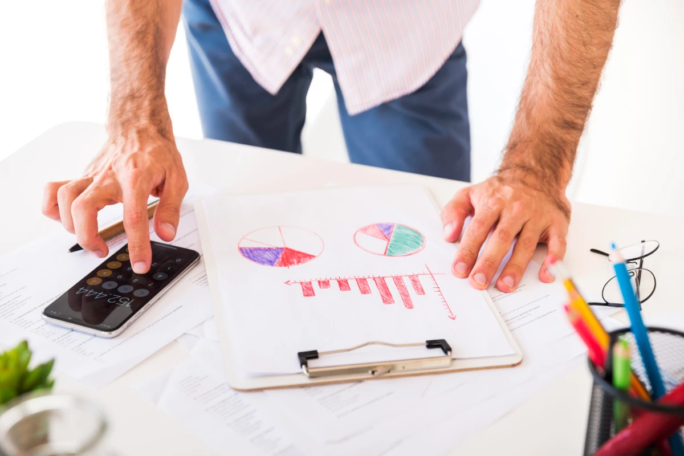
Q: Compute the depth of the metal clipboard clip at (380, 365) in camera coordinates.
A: 73.4 cm
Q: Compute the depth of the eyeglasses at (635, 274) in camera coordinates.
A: 87.0 cm
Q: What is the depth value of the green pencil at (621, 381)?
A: 56.7 cm
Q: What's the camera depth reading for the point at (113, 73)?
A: 106.8 cm
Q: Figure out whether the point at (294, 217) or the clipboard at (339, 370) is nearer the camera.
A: the clipboard at (339, 370)
